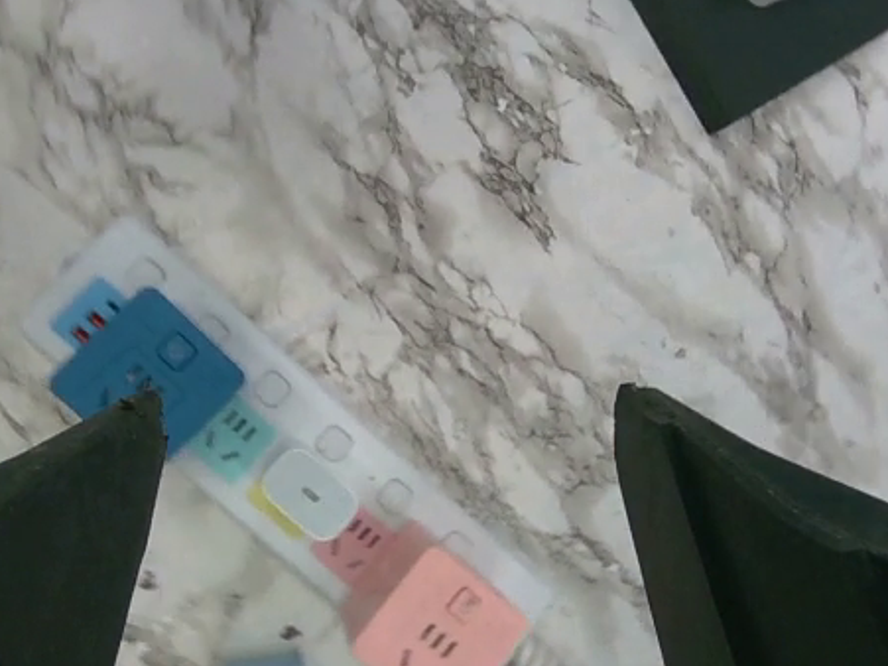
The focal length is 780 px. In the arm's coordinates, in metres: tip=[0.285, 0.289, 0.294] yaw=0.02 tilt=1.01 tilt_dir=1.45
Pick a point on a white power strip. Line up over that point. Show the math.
White power strip: at (274, 397)
Going straight down, the gripper lands at: (312, 404)
Gap right in the image ≈ -0.019 m
Gap up in the image ≈ 0.004 m
Image right, in the arm's axes = (cos(yaw), sin(yaw)) = (cos(0.02), sin(0.02)) = (1.000, 0.020)
Image up, in the arm's axes = (-sin(yaw), cos(yaw)) = (-0.020, 1.000)
Move = gap right · image right + gap up · image up = -0.019 · (1.000, 0.020) + 0.004 · (-0.020, 1.000) = (-0.019, 0.004) m
New position = tip + move = (0.285, 0.289) + (-0.019, 0.004) = (0.266, 0.293) m
Distance to move = √((-0.019)² + 0.004²) = 0.019 m
Already lined up (within 0.02 m)? 0.019 < 0.02, so yes
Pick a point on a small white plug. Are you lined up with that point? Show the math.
Small white plug: at (312, 493)
Going straight down, the gripper lands at: (312, 404)
Gap right in the image ≈ -0.003 m
Gap up in the image ≈ -0.040 m
Image right, in the arm's axes = (cos(yaw), sin(yaw)) = (cos(0.02), sin(0.02)) = (1.000, 0.020)
Image up, in the arm's axes = (-sin(yaw), cos(yaw)) = (-0.020, 1.000)
Move = gap right · image right + gap up · image up = -0.003 · (1.000, 0.020) + (-0.040) · (-0.020, 1.000) = (-0.002, -0.040) m
New position = tip + move = (0.285, 0.289) + (-0.002, -0.040) = (0.283, 0.249) m
Distance to move = √((-0.002)² + (-0.040)²) = 0.040 m
Lined up (within 0.02 m)? 0.040 ≥ 0.02, so no
